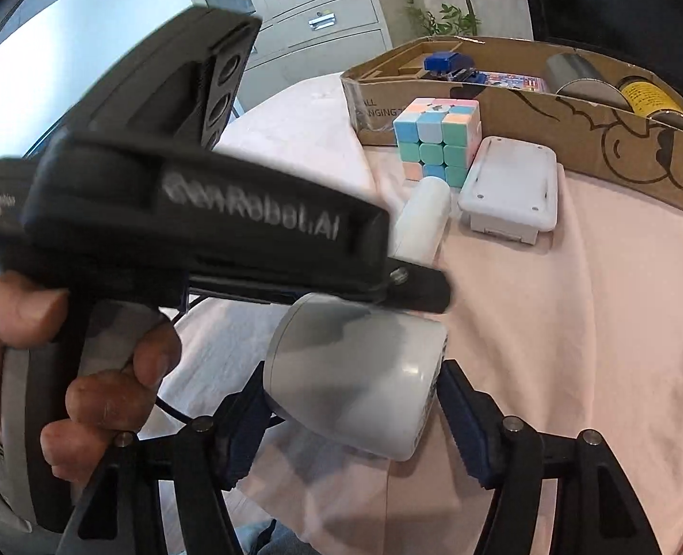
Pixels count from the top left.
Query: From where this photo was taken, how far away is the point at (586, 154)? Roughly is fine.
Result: 16 cm
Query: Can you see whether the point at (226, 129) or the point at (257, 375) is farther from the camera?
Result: the point at (226, 129)
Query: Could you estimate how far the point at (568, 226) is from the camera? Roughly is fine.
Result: 15 cm
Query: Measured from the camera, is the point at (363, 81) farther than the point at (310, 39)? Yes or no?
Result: no
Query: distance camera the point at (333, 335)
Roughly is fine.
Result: 10 cm
